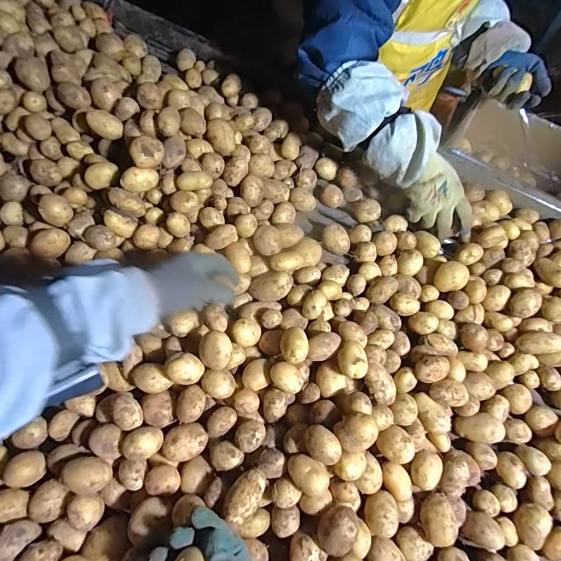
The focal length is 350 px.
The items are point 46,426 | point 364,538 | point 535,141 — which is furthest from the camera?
point 535,141

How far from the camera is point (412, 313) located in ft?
1.93

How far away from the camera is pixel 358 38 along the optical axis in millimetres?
527

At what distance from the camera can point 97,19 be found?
80.3 cm

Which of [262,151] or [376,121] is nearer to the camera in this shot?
[376,121]

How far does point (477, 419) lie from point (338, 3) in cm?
65.7

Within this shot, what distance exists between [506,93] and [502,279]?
16.70 inches

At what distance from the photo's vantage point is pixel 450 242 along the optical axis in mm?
702

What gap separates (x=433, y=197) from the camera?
0.61 m

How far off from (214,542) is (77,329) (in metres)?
0.26

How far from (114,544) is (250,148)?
0.64 meters

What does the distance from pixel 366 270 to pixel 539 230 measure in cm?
39.7

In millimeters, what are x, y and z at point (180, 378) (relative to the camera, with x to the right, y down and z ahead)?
(-130, 127, 455)

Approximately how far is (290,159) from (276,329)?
0.36m

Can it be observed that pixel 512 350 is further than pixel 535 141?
No

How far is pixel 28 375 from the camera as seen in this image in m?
0.32

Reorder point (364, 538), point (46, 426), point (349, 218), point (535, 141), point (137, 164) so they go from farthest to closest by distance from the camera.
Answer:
point (535, 141), point (349, 218), point (137, 164), point (46, 426), point (364, 538)

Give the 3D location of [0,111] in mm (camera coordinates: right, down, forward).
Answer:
(-507, -306, 632)

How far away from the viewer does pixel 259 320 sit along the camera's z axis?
0.55m

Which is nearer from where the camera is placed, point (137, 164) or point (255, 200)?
point (137, 164)

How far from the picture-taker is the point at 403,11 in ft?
1.94

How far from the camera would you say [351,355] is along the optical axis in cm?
48.3

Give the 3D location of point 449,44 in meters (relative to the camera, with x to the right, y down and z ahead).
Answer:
(0.333, -0.466, 0.689)
